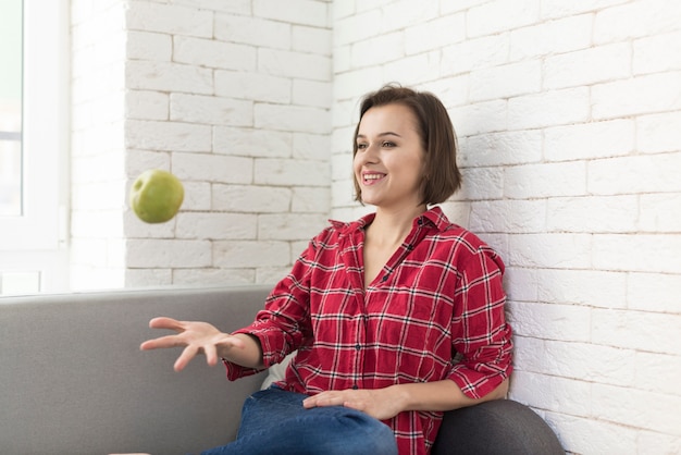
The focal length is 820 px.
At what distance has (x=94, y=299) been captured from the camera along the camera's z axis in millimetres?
1989

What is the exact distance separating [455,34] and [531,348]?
2.76 ft

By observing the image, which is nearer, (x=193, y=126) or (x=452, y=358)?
(x=452, y=358)

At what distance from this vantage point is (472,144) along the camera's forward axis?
6.91ft

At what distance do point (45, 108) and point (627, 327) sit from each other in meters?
1.84

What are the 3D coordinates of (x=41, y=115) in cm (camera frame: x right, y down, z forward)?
(-94, -35, 256)

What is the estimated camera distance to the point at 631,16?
67.3 inches

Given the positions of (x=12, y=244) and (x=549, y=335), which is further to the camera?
(x=12, y=244)

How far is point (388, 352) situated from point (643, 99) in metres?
0.78

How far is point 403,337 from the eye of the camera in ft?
6.12

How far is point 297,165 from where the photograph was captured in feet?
8.64

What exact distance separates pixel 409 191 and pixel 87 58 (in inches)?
45.3

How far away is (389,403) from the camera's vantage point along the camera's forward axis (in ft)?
5.84

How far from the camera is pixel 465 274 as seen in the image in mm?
1884

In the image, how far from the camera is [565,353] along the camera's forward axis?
1848mm

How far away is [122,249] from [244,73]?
66 centimetres

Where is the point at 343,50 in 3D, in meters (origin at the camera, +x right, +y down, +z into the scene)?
(0.01, -0.57, 2.63)

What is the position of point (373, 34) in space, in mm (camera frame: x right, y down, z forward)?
(100, -585, 2469)

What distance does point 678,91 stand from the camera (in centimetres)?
162

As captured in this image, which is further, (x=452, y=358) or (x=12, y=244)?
(x=12, y=244)

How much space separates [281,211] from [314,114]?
34cm
